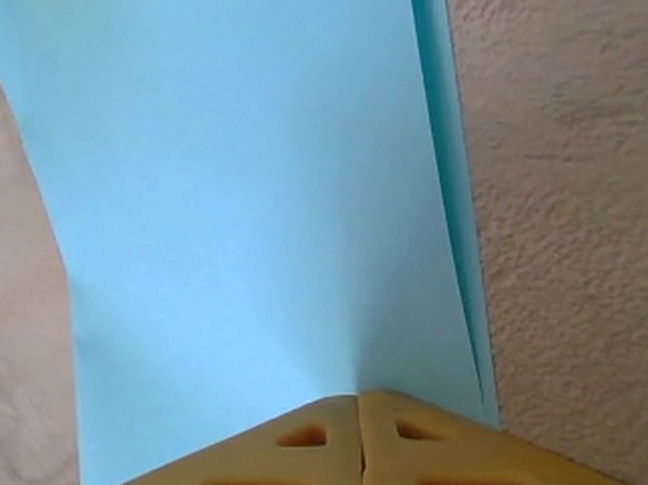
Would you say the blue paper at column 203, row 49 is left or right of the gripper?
left

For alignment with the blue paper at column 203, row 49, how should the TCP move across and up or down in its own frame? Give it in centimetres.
left: 1.8 and up: 4.5

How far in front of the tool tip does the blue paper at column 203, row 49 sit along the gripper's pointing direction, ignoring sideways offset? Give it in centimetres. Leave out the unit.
0.8

